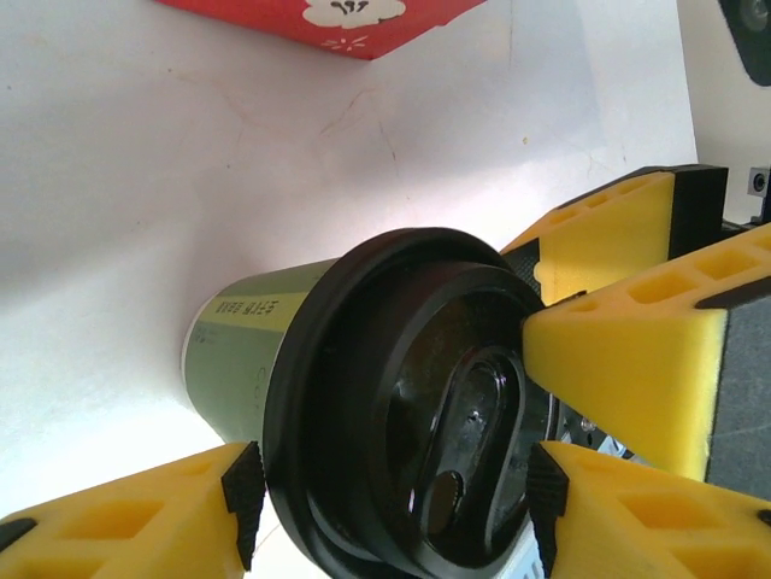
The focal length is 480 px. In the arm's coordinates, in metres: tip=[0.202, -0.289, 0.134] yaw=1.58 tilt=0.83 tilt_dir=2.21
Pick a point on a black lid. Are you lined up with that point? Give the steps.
Black lid: at (398, 398)
Spot straight below the gripper: (394, 465)
Offset right in the image ≈ 0.000 m
Offset up in the image ≈ 0.014 m
Image right, in the arm's axes = (cos(yaw), sin(yaw)) = (cos(1.58), sin(1.58)) = (-0.009, 1.000)
Image up, in the arm's axes = (-sin(yaw), cos(yaw)) = (-1.000, -0.009)
Move = offset right × image right + offset up × image up = 0.000 × (-0.009, 1.000) + 0.014 × (-1.000, -0.009) = (-0.014, 0.000) m
Target = tip + move = (0.202, -0.289) + (-0.014, 0.000) = (0.188, -0.289) m
Length of the move = √((-0.014)² + 0.000²) = 0.014 m
Lined up (within 0.02 m)? 0.014 < 0.02, so yes
